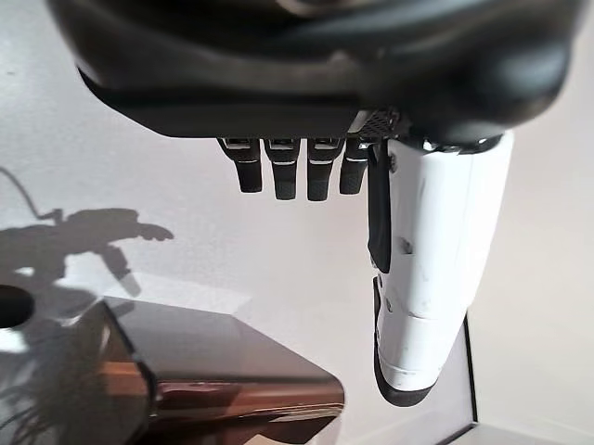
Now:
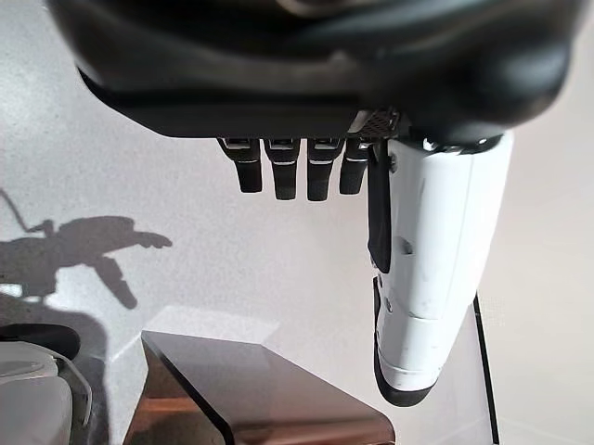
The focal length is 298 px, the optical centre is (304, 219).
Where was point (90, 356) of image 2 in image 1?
[48, 317]
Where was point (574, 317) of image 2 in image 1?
[557, 301]
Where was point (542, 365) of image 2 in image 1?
[523, 348]
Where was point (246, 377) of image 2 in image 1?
[198, 339]
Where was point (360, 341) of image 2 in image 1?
[338, 317]
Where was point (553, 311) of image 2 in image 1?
[537, 295]
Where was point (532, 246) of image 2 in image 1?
[520, 230]
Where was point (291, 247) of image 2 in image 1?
[268, 220]
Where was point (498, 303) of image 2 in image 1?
[484, 287]
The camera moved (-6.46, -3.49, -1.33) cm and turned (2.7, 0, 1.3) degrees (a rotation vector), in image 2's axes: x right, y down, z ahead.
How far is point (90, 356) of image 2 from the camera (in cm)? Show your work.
In image 1: (48, 317)
Lens distortion: small
Without the rotation = (48, 317) rotated by (-2.7, 0, -1.3) degrees = (46, 339)
Disparity in x = 46 - 90 = -44 px
Pixels from centre = 46 - 304 = -258 px
Depth = (focal length * move right - pixels from centre * move ahead) / disparity = (298 * (-6.46) - (-258) * (-1.33)) / (-44) = (-1925.08 - 343.14) / (-44) = -2268.22 / (-44) = 51.6 cm
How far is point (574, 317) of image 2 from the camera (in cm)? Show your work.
In image 1: (557, 301)
Lens distortion: small
Without the rotation = (557, 301) rotated by (-2.7, 0, -1.3) degrees = (562, 310)
Disparity in x = 562 - 574 = -12 px
Pixels from centre = 562 - 304 = 258 px
Depth = (focal length * move right - pixels from centre * move ahead) / disparity = (298 * (-6.46) - 258 * (-1.33)) / (-12) = (-1925.08 - (-343.14)) / (-12) = -1581.94 / (-12) = 131.8 cm
